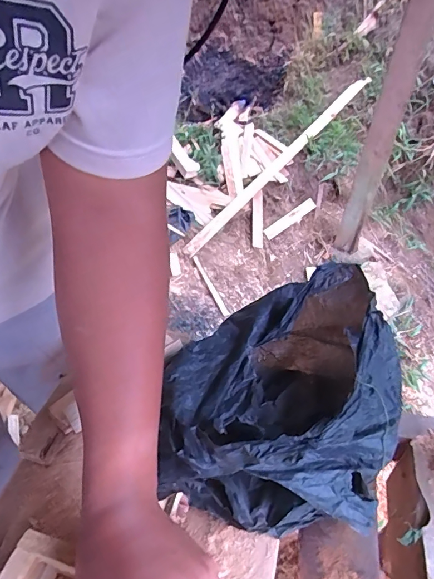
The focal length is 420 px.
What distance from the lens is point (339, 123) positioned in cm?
197.3

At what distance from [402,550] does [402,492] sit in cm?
6.1

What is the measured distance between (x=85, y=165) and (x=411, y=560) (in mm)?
486

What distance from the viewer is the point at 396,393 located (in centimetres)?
41.0

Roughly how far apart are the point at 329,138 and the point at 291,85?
1.462ft

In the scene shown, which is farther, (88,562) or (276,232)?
(276,232)

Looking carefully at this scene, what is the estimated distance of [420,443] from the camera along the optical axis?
476 mm

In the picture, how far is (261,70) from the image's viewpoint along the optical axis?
227.0 cm

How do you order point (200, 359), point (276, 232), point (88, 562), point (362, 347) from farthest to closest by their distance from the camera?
1. point (276, 232)
2. point (200, 359)
3. point (362, 347)
4. point (88, 562)

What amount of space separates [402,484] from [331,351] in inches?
6.93

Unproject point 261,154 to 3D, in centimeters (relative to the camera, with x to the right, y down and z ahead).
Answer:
(20.1, -59.2, 193.2)

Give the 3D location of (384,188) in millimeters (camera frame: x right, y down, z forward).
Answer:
(814, -480, 2057)

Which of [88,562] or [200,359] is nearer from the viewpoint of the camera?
[88,562]

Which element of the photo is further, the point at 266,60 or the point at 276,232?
the point at 266,60

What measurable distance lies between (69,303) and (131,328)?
53mm

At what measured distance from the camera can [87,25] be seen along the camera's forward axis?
0.763 feet

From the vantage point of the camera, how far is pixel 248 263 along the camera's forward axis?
1.76 metres

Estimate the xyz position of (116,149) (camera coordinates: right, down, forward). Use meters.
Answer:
(-0.068, -0.094, 0.300)

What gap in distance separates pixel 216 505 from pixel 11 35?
1.293 feet

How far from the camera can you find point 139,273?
33.4 centimetres

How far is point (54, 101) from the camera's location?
0.26 m

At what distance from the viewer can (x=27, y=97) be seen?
0.25 metres

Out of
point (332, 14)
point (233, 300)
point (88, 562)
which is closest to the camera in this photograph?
point (88, 562)
